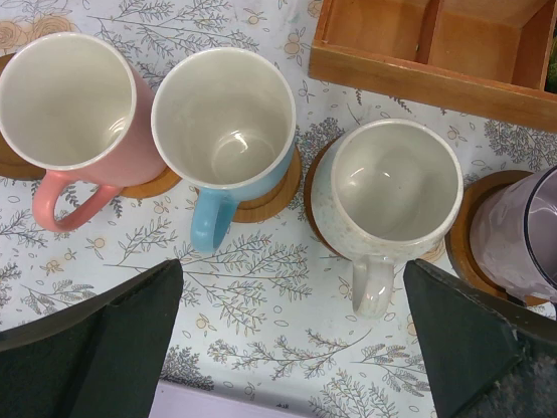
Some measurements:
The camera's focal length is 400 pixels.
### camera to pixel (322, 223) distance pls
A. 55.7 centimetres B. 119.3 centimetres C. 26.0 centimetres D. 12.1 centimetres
C.

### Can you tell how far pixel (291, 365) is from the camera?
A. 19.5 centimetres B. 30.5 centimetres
B.

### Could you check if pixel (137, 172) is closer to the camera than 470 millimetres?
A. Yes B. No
A.

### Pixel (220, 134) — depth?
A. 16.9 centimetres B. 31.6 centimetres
B.

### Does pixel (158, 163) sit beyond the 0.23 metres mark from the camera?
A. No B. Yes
B.

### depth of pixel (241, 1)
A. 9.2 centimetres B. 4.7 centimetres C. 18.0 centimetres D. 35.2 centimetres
D.

